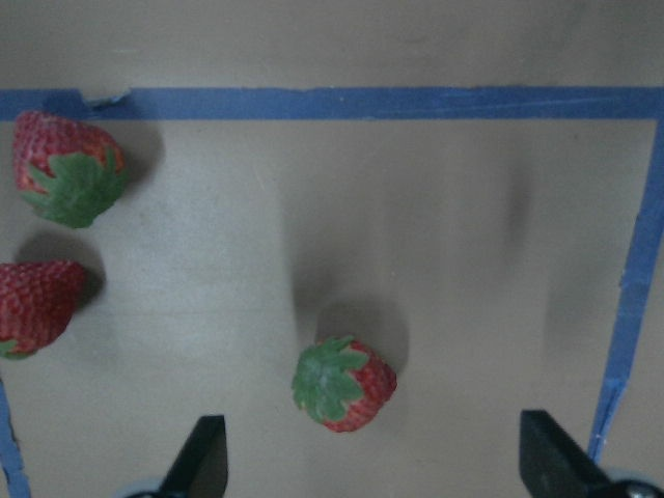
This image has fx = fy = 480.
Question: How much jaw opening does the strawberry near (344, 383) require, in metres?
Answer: about 0.031 metres

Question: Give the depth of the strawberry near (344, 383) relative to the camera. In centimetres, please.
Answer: about 15.3 centimetres

